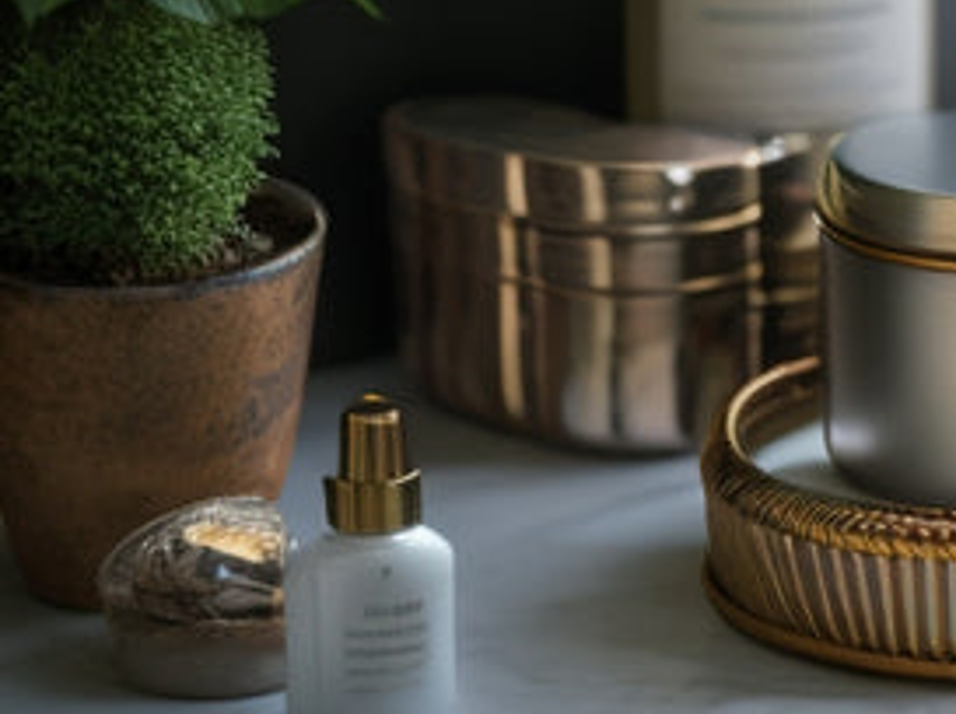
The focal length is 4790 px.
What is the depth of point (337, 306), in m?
1.290
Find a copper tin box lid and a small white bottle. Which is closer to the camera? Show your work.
Copper tin box lid: pixel (569, 166), depth ≈ 121.5 cm
Small white bottle: pixel (369, 603), depth ≈ 107.9 cm
Depths: 107.9 < 121.5
Closer to the camera: small white bottle
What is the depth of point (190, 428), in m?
1.131
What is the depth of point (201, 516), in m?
1.112
